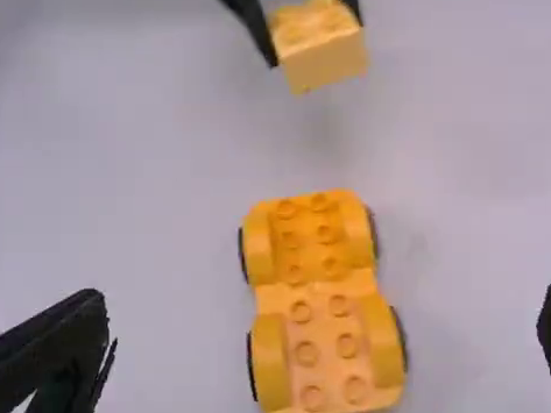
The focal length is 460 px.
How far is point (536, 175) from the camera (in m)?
0.244
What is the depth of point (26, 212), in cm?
24.3
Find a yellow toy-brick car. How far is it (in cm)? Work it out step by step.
Pixel: (325, 339)
Edge pixels: (256, 316), (382, 296)
Size in pixels = √((382 - 256)² + (316 - 296)²) = 128 px
Actual size ≈ 5.1 cm
Distance from the camera = focal length × actual size / size in pixels = 460 × 5.1 / 128 = 18.3 cm
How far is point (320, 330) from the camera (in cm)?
17.9
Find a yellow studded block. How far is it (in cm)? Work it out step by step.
Pixel: (317, 35)
Edge pixels: (278, 54), (360, 27)
Size in pixels = √((360 - 278)² + (54 - 27)²) = 86 px
Actual size ≈ 3.1 cm
Distance from the camera = focal length × actual size / size in pixels = 460 × 3.1 / 86 = 16.6 cm
